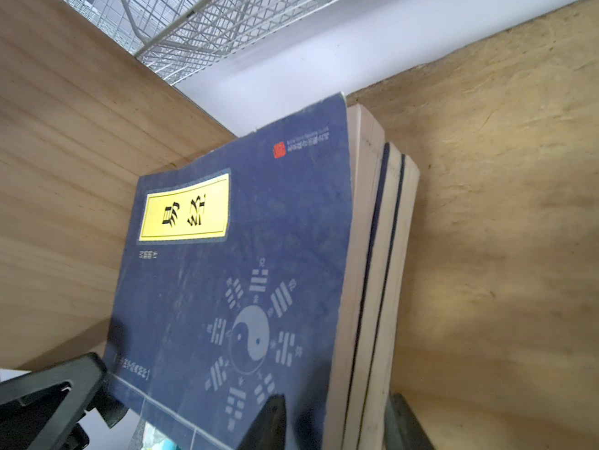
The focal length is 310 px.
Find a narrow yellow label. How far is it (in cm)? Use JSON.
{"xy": [187, 213], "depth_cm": 16.8}
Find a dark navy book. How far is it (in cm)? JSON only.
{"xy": [235, 257], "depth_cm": 13.6}
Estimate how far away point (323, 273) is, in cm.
10.3
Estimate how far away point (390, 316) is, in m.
0.12
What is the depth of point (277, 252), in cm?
11.9
